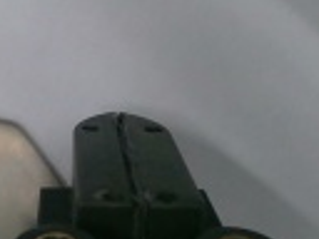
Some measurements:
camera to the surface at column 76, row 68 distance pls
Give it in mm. 111 mm
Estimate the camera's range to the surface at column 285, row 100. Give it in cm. 11.6 cm
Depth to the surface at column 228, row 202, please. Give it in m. 0.113 m
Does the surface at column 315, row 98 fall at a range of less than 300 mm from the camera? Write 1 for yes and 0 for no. 1
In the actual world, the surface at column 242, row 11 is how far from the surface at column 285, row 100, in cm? 2.1 cm
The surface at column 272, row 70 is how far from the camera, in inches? 4.6 in
